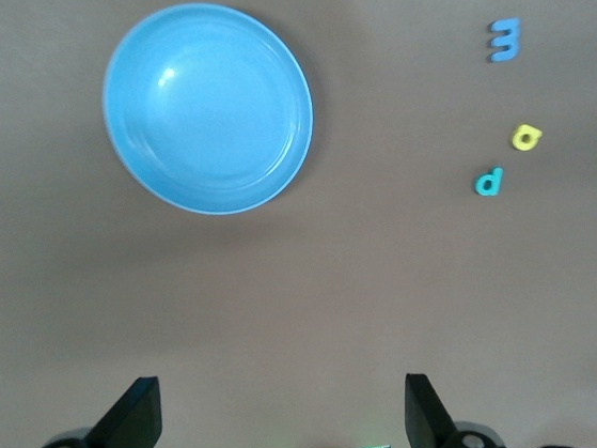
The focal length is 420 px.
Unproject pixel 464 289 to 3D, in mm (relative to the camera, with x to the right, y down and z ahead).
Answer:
(206, 81, 508)

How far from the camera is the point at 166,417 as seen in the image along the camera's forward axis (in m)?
0.593

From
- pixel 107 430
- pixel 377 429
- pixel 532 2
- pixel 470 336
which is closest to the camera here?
pixel 107 430

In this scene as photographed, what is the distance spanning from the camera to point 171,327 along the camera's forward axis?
53.0 centimetres

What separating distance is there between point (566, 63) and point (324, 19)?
24.6 centimetres

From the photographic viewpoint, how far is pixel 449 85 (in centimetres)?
41.1

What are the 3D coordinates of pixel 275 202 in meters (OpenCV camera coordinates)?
(-0.026, -0.024, 0.461)

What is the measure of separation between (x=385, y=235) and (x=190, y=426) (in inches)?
15.70

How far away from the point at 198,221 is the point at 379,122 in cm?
22.6

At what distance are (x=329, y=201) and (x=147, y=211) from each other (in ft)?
0.664

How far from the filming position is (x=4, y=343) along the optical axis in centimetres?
53.9

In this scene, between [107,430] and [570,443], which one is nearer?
[107,430]

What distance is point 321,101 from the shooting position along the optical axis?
0.417m

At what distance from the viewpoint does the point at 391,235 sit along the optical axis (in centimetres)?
47.7

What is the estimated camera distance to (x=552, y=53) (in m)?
0.399

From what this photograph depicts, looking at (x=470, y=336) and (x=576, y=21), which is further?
(x=470, y=336)

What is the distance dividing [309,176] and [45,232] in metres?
0.306

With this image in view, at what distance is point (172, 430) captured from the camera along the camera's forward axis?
1.978 feet

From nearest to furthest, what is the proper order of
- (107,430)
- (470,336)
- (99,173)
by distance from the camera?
(107,430)
(99,173)
(470,336)

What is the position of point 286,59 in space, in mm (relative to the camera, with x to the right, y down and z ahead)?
(-11, -152, 384)

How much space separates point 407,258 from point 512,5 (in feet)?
0.913

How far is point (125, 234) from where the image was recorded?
47.7 centimetres
